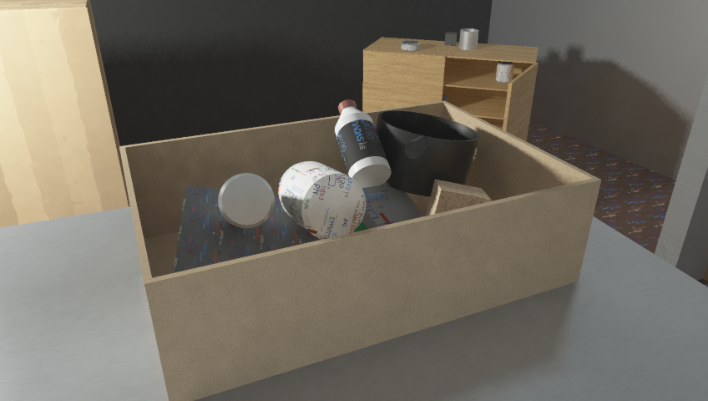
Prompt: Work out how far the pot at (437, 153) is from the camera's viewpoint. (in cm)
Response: Approx. 84.5 cm

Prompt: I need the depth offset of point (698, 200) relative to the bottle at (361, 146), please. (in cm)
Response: Approx. 103.1 cm

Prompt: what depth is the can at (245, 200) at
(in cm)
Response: Approx. 65.5 cm

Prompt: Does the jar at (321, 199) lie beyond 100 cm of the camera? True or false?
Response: False

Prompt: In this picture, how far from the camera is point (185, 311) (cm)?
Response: Approx. 57.8 cm

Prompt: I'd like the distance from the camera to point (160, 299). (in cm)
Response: Approx. 56.0 cm

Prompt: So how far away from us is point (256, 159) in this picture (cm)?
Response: Approx. 96.7 cm

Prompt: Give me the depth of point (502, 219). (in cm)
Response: Approx. 71.5 cm

